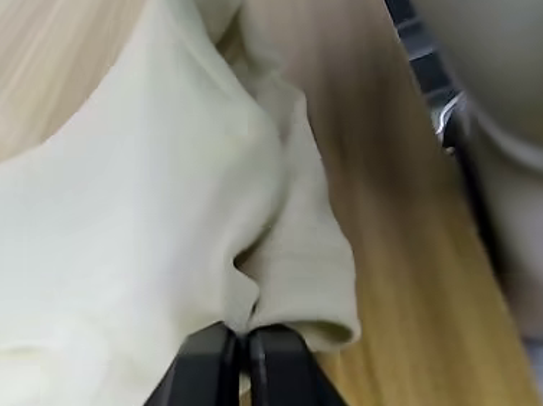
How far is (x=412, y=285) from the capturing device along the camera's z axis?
0.15 meters

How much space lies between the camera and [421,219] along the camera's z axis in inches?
6.57

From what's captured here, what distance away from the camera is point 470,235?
0.514 feet

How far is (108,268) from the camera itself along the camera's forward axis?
159 mm

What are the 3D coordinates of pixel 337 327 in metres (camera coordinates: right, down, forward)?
(0.016, 0.030, 0.102)

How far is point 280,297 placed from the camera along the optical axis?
9.8 centimetres

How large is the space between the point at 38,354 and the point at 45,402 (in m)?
0.02

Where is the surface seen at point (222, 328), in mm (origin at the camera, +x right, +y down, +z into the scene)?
(-10, 26, 87)

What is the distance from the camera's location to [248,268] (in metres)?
0.10

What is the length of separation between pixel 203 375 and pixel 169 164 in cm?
8.8

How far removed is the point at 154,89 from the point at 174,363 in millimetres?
114

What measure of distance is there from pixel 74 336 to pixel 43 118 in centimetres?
23.0

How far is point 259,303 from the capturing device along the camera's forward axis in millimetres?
96

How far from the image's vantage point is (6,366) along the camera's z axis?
6.14 inches

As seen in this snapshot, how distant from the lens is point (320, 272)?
0.11 meters

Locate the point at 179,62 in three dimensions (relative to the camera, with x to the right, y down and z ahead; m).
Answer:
(-0.033, -0.049, 0.162)
